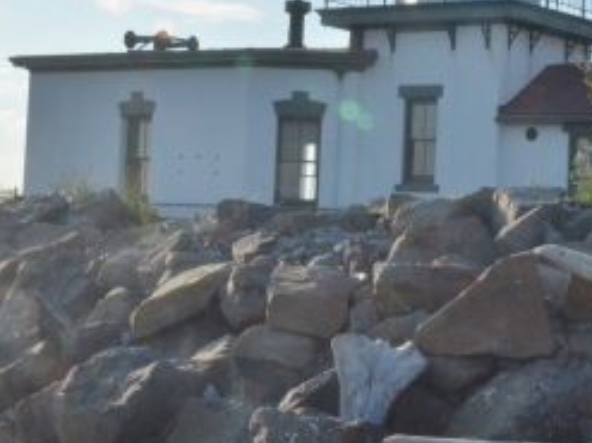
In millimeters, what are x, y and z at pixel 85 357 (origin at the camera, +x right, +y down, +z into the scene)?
(-1551, 1010, 11387)

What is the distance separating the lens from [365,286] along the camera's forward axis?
10702 mm

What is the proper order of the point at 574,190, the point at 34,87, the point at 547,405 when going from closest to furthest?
the point at 547,405 < the point at 574,190 < the point at 34,87

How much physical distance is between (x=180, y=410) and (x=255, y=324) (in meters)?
1.50

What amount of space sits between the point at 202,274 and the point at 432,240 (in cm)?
179

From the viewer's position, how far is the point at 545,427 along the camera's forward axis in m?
8.35

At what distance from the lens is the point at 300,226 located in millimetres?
13739

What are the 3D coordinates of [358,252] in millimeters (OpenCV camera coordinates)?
(481, 239, 11610)

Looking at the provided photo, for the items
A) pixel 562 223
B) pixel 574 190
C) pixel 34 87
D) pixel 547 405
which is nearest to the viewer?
pixel 547 405

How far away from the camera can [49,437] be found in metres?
10.1

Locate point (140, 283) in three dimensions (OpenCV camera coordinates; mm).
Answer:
(-1286, 517, 12743)

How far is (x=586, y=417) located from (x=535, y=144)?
16.7m

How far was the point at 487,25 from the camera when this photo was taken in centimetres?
2526

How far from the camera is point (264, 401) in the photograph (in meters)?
9.98

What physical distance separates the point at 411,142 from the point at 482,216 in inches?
568

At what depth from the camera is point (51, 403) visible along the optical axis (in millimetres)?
10067

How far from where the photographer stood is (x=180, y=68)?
27622mm

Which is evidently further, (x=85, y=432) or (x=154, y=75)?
(x=154, y=75)

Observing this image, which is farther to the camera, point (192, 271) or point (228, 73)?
point (228, 73)

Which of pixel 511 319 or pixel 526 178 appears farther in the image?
pixel 526 178

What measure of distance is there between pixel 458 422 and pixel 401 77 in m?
18.0

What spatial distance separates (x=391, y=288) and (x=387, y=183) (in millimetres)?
16373

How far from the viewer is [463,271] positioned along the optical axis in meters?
10.1
